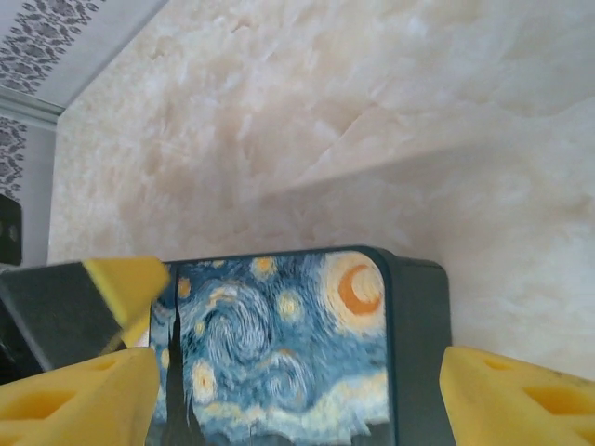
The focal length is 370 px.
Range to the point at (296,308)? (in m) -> Estimated at 0.164 metres.
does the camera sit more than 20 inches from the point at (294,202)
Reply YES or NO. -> NO.
